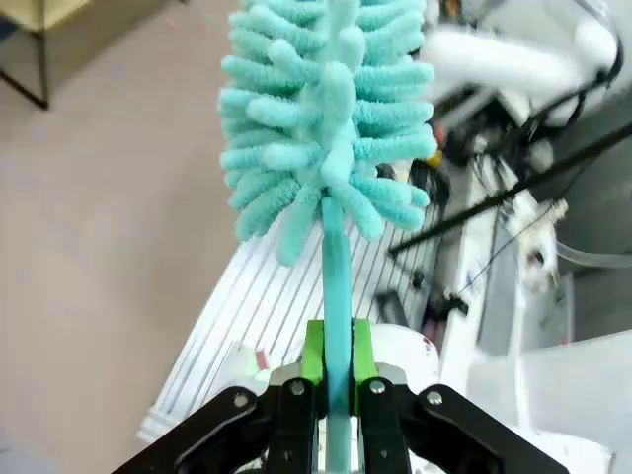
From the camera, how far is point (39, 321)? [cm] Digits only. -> 34.7
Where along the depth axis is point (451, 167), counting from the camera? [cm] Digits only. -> 117.6
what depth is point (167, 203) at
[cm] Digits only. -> 49.9
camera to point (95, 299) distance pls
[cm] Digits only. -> 40.2
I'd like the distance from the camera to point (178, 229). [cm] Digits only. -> 49.9
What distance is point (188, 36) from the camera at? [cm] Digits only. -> 59.1
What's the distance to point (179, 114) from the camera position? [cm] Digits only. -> 54.7
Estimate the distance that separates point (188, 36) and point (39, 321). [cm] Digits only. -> 58.7
